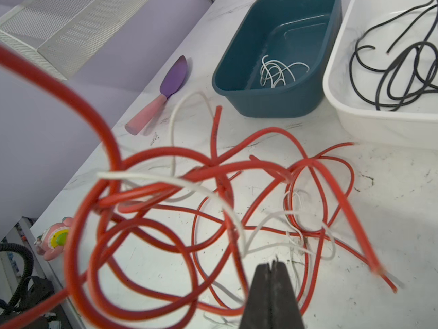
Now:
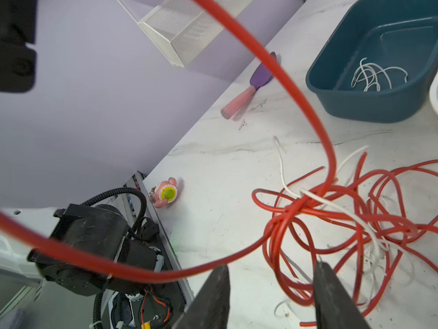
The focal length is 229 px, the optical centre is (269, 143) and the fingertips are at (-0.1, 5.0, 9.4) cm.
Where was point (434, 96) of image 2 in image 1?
[327, 87]
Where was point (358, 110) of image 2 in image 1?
[267, 107]
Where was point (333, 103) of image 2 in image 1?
[243, 104]
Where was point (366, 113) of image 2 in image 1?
[276, 110]
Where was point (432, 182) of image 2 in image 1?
[335, 168]
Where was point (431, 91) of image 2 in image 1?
[323, 82]
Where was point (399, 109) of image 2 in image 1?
[303, 102]
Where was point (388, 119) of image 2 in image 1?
[296, 113]
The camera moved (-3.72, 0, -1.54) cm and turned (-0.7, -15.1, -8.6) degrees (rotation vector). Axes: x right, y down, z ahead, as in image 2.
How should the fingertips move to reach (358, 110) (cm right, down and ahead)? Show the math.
Match in image 1: (267, 107)
Lens distortion: small
Corrected for the turn = (267, 107) rotated by (0.7, 15.1, 8.6) degrees = (334, 108)
Shift in x = 334 - 358 = -24 px
Pixels from centre = 334 - 269 = 65 px
Depth = (focal length * move right - pixels from centre * move ahead) / shift = (229 * (-3.72) - 65 * (-1.54)) / (-24) = (-851.88 - (-100.1)) / (-24) = -751.78 / (-24) = 31.3 cm
Right of the camera ≈ 12.2 cm
Down from the camera ≈ -4.3 cm
Offset = (right, down, depth) - fingertips = (12.2, -4.3, 31.3) - (-0.1, 5.0, 9.4) = (12.3, -9.3, 21.9) cm
Between the fingers? no
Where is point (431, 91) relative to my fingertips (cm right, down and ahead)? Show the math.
Match in image 1: (323, 82)
Lens distortion: small
Corrected for the turn = (323, 82) rotated by (0.7, 15.1, 8.6) degrees = (403, 87)
Shift in x = 403 - 431 = -28 px
Pixels from centre = 403 - 269 = 134 px
Depth = (focal length * move right - pixels from centre * move ahead) / shift = (229 * (-3.72) - 134 * (-1.54)) / (-28) = (-851.88 - (-206.36)) / (-28) = -645.52 / (-28) = 23.1 cm
Right of the camera ≈ 16.4 cm
Down from the camera ≈ -4.9 cm
Offset = (right, down, depth) - fingertips = (16.4, -4.9, 23.1) - (-0.1, 5.0, 9.4) = (16.5, -9.9, 13.7) cm
Between the fingers? no
